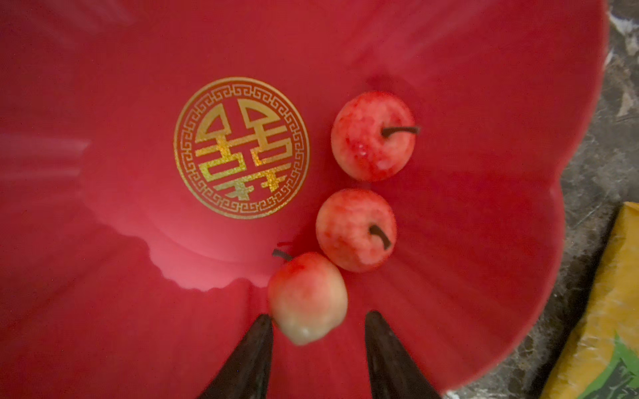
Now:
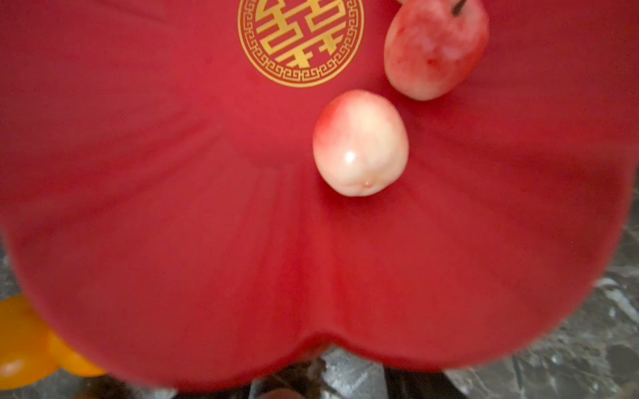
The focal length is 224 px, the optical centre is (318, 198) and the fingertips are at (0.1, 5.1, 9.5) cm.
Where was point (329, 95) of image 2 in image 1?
[268, 230]
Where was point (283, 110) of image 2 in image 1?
[218, 237]
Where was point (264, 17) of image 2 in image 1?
[206, 141]
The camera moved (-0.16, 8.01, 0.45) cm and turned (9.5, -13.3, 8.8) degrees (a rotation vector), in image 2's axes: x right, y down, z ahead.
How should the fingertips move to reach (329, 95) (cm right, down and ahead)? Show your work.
In image 1: (268, 230)
Lens distortion: small
With the camera's turn undone = (268, 230) rotated by (-9.5, 13.3, -8.8) degrees = (328, 272)
Disparity in y = 272 - 95 = 177 px
Pixels from centre = 272 - 198 = 74 px
Depth = (focal length × move down - pixels from centre × move ahead) / disparity = (224 × 8.01 - 74 × 0.45) / 177 = (1794.24 - 33.3) / 177 = 1760.94 / 177 = 9.9 cm
Right of the camera ≈ 0.5 cm
Down from the camera ≈ -4.2 cm
From the fingertips = (right, down, depth) - fingertips = (0.5, -4.2, 9.9) - (0.1, 5.1, 9.5) = (0.4, -9.3, 0.4) cm
Is that point where the fingertips would close? no
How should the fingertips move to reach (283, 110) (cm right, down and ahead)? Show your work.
In image 1: (218, 237)
Lens distortion: small
With the camera's turn undone = (218, 237) rotated by (-9.5, 13.3, -8.8) degrees = (282, 283)
Disparity in y = 283 - 110 = 173 px
Pixels from centre = 283 - 198 = 85 px
Depth = (focal length × move down - pixels from centre × move ahead) / disparity = (224 × 8.01 - 85 × 0.45) / 173 = (1794.24 - 38.25) / 173 = 1755.99 / 173 = 10.2 cm
Right of the camera ≈ -1.6 cm
Down from the camera ≈ -3.7 cm
From the fingertips = (right, down, depth) - fingertips = (-1.6, -3.7, 10.2) - (0.1, 5.1, 9.5) = (-1.7, -8.8, 0.7) cm
Is that point where the fingertips would close? no
